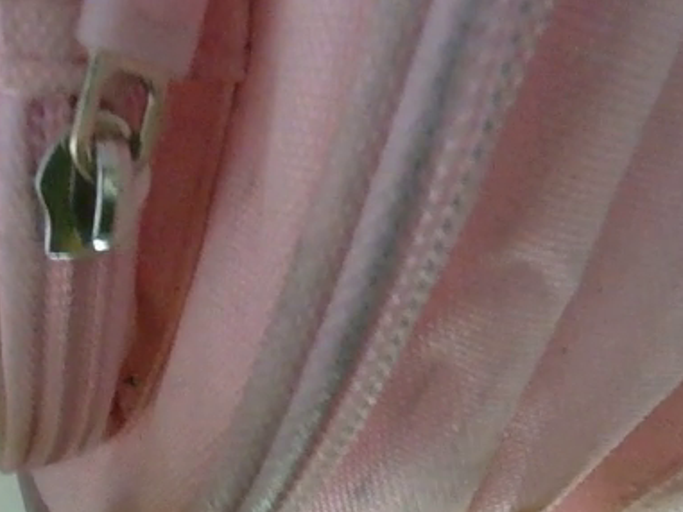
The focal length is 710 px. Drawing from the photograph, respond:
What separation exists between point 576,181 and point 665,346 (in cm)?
3.2

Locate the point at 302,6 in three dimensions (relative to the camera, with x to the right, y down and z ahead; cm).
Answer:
(-0.4, -2.2, 6.3)

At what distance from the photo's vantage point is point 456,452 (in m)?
0.08

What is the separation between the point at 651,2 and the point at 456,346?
0.123ft

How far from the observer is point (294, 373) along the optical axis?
6.9 cm

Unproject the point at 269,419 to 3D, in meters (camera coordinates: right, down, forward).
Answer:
(-0.007, 0.017, 0.070)

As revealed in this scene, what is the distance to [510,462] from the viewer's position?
0.292 ft

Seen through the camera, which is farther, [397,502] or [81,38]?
[397,502]

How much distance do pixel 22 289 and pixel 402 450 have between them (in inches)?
1.81

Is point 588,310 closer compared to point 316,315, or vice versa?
point 316,315

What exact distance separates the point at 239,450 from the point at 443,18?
0.05 meters

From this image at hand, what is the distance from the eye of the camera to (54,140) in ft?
0.21

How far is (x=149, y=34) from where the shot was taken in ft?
0.21

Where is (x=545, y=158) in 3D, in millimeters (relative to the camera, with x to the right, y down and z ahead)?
(20, -10, 72)

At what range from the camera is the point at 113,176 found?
67mm

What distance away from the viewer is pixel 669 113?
0.08 metres

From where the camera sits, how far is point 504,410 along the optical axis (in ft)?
0.27

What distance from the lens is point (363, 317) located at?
0.07 m

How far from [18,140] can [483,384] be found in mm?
55

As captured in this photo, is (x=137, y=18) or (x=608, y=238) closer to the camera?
(x=137, y=18)

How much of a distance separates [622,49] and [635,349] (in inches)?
1.58
